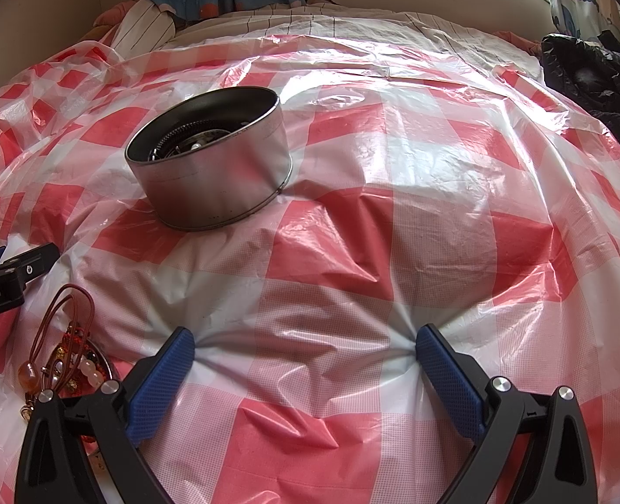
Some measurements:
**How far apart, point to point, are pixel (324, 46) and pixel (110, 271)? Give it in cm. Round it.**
43 centimetres.

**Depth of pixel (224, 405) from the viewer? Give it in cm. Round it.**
8 centimetres.

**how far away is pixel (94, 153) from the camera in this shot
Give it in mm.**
165 millimetres.

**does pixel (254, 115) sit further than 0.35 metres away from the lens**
Nope.

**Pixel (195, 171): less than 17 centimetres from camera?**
Yep.

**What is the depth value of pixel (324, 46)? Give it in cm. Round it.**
34 centimetres.

